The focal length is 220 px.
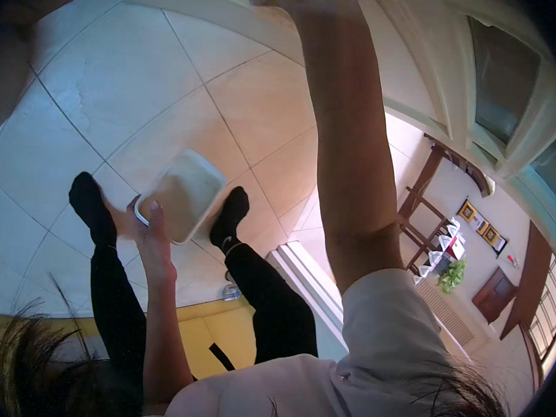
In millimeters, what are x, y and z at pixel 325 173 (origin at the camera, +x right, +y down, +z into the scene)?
(42, -31, 184)

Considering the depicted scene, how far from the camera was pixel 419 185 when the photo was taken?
1.83m

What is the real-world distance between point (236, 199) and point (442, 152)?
83.04 inches

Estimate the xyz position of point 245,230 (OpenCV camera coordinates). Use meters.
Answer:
(-0.124, 0.085, 0.822)

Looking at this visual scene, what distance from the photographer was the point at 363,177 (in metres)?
0.17

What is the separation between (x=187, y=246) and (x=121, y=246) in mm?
422

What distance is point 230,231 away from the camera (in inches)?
29.36

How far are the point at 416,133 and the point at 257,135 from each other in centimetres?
129.1

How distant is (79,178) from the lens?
1.261 ft

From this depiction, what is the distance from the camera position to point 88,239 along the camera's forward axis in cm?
41.2

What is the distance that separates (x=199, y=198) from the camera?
33.2cm

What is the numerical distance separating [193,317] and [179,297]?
12.7cm

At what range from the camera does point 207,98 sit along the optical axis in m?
0.47

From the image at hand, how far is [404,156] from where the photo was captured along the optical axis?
4.519 ft

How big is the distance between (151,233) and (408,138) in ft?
5.14

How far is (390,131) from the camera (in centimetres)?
107.5

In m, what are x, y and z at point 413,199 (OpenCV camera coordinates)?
(1.423, -0.093, 1.911)

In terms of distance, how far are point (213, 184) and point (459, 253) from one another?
6.155 ft
